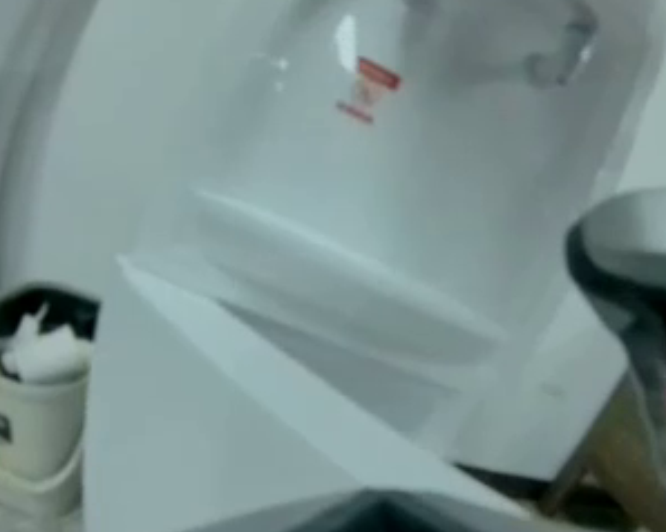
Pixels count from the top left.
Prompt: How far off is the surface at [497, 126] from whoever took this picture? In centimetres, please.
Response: 23.3 centimetres

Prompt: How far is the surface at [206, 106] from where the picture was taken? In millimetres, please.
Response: 203 millimetres

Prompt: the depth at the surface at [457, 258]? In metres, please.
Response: 0.245 metres

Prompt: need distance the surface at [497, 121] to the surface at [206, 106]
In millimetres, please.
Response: 201 millimetres

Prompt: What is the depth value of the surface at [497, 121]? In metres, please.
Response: 0.232 metres

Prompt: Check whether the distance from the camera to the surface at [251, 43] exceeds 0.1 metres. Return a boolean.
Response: true

